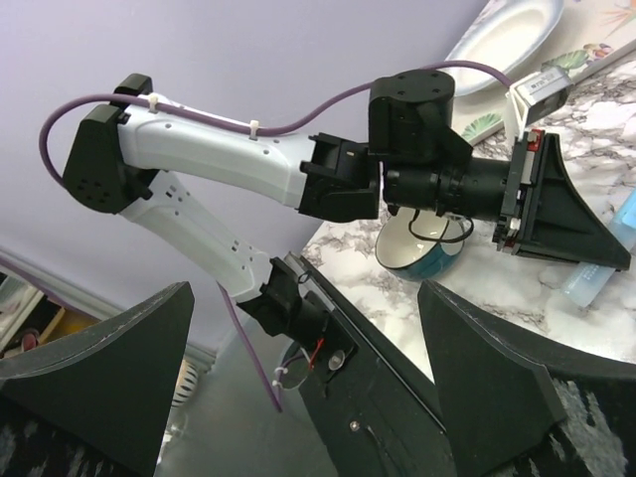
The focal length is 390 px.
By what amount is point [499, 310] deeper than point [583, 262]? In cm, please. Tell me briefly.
Seen from the camera, point [499, 310] lies further off than point [583, 262] by about 6.9 cm.
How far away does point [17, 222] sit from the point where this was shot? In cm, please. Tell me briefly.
Looking through the camera, point [17, 222] is about 67.9 cm away.
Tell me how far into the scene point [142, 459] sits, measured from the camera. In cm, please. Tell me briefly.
From where the picture was taken, point [142, 459] is about 10.5 cm away.
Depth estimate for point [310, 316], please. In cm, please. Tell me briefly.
From the viewpoint of this photo, point [310, 316] is 58.0 cm away.
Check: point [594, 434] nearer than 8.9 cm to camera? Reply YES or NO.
YES
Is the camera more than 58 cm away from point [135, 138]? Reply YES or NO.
NO
